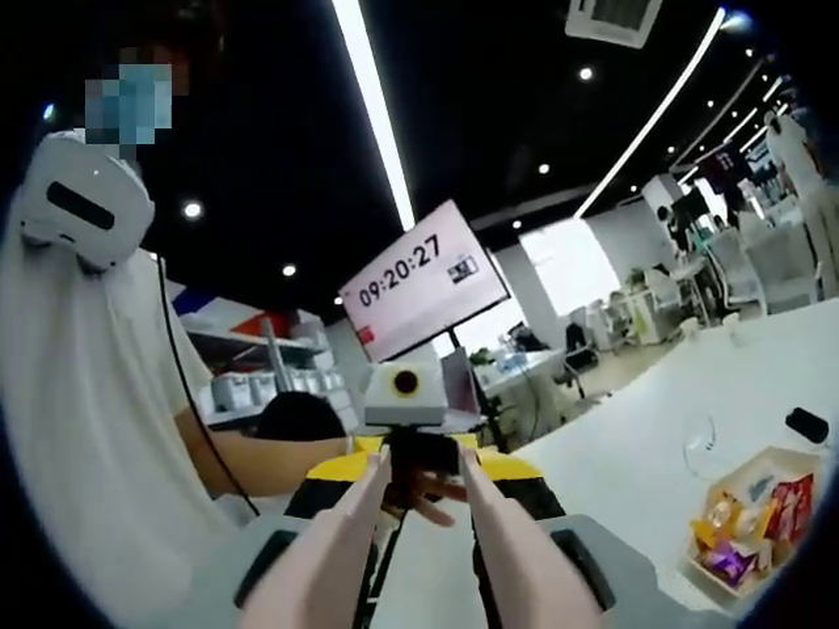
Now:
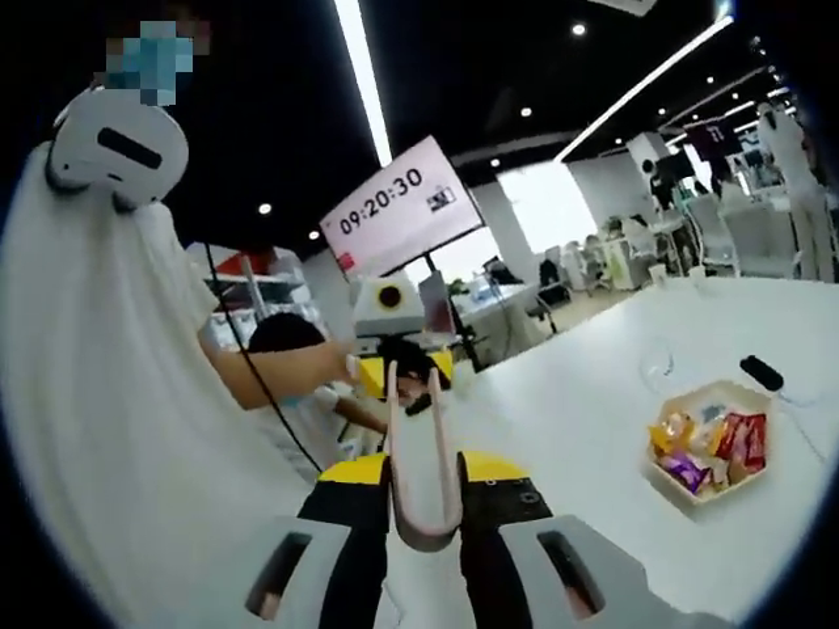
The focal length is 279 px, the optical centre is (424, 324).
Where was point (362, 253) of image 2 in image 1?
[382, 327]
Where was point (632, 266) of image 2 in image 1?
[657, 318]
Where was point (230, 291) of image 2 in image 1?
[249, 352]
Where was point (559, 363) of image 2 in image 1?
[591, 444]
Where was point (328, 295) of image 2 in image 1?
[350, 363]
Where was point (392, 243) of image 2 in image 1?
[413, 316]
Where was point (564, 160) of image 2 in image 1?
[583, 216]
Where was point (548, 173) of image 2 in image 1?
[569, 231]
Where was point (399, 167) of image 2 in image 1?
[419, 234]
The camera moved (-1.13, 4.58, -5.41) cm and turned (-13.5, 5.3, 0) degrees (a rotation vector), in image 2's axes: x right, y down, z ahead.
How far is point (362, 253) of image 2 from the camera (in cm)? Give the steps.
Same point in image 1: (382, 327)
Lens distortion: small
Corrected for the turn = (382, 327) rotated by (13.5, -5.3, 0) degrees = (354, 260)
Shift in x = 354 - 362 = -8 px, too small to triangulate
Depth by eye ~ 102.7 cm
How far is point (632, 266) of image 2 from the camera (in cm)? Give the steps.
Same point in image 1: (657, 318)
Lens distortion: too large to triangulate
Depth by eye ~ 292.1 cm
